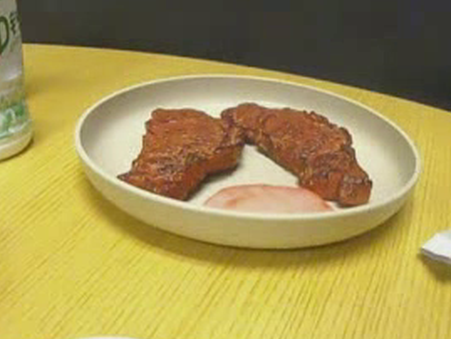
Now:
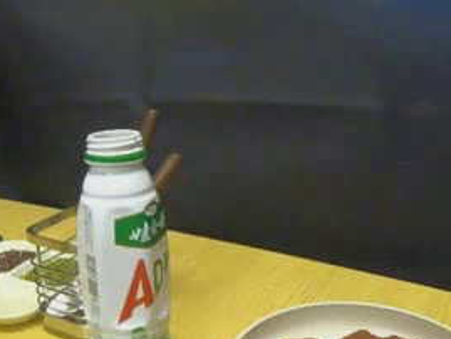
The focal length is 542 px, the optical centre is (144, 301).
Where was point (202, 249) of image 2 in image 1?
[86, 55]
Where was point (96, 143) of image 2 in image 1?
out of view
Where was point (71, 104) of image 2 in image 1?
out of view
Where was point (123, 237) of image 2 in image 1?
out of view
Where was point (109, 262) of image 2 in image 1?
out of view
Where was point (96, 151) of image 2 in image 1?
out of view
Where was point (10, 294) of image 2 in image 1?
out of view
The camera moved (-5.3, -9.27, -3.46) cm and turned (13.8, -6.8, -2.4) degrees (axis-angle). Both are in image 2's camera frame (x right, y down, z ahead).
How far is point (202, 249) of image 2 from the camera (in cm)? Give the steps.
Same point in image 1: (86, 55)
Lens distortion: too large to triangulate
Estimated depth ≈ 64.1 cm
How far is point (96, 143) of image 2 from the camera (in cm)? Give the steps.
Same point in image 1: out of view, so can't triangulate
Estimated depth ≈ 32.7 cm
